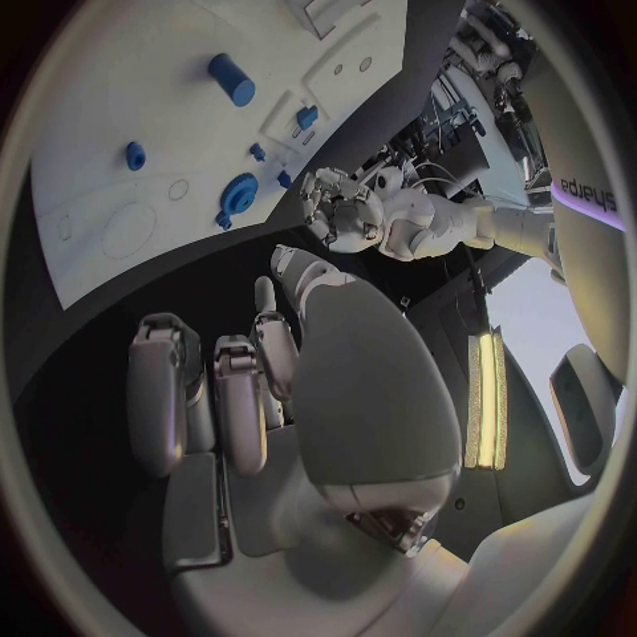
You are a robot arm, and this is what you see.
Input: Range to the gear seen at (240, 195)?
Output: 8.4 in
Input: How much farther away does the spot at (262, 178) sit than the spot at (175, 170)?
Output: 5.2 in
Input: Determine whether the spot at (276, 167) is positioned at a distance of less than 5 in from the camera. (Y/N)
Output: N
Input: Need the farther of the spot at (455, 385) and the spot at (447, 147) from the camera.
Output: The spot at (455, 385)
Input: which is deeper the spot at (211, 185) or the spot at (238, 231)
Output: The spot at (238, 231)
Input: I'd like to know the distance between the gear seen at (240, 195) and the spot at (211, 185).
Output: 1.9 in
